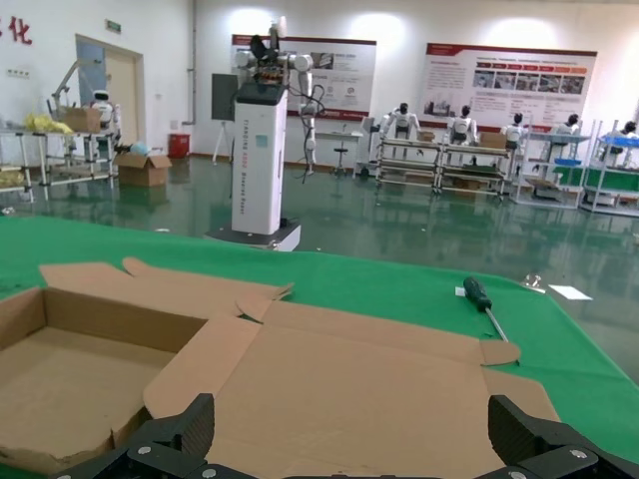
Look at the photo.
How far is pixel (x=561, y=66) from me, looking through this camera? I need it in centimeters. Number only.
601.9
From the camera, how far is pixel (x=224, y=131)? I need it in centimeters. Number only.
690.0
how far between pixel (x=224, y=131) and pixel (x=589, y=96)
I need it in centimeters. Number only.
598.6
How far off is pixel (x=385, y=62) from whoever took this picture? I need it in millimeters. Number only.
6421
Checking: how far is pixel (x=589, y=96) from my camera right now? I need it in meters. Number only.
6.054
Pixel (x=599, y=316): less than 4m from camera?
yes
